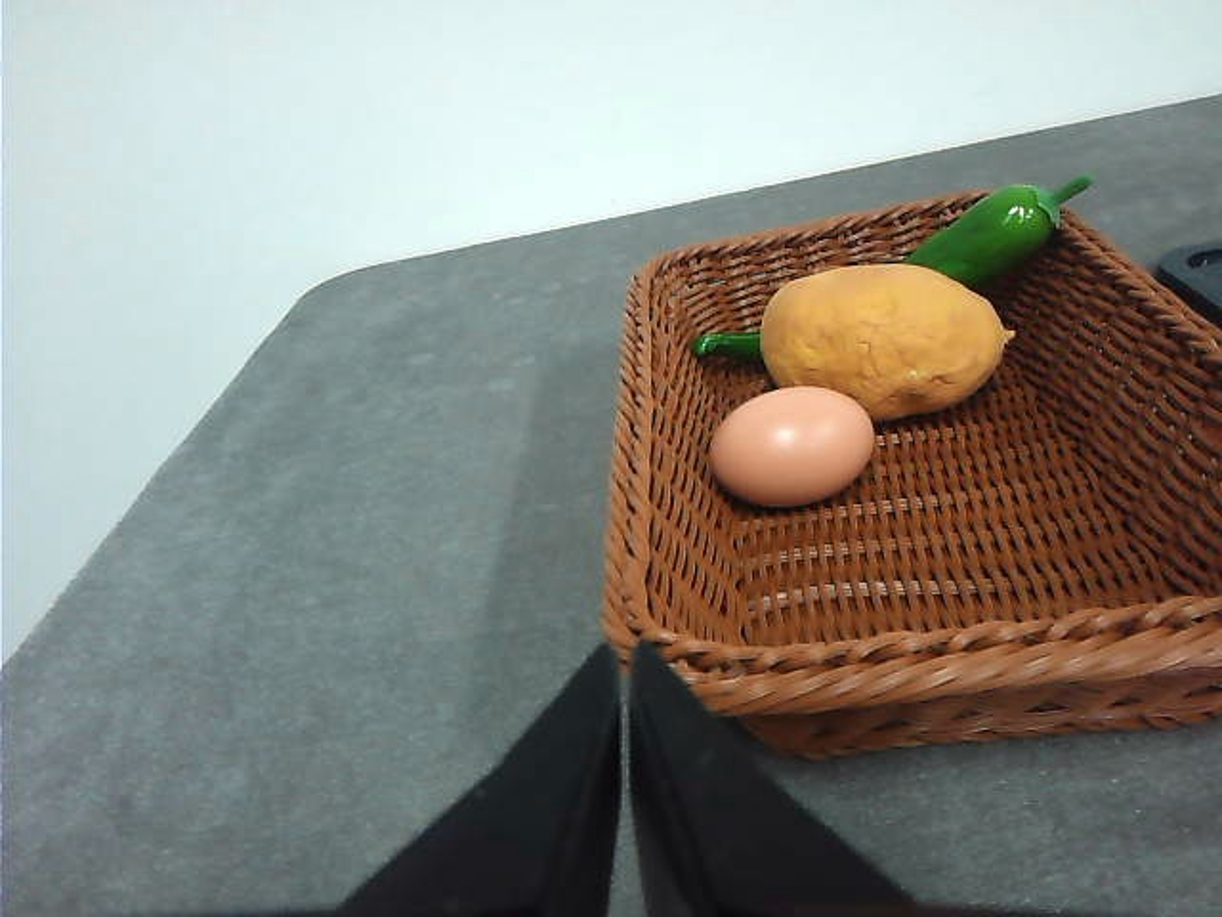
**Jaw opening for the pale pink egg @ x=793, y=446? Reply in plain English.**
About 1.6 inches, judging by the image.

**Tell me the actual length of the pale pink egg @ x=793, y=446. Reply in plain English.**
That's around 2.4 inches.

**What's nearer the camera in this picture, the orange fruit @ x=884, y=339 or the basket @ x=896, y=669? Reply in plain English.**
Looks like the basket.

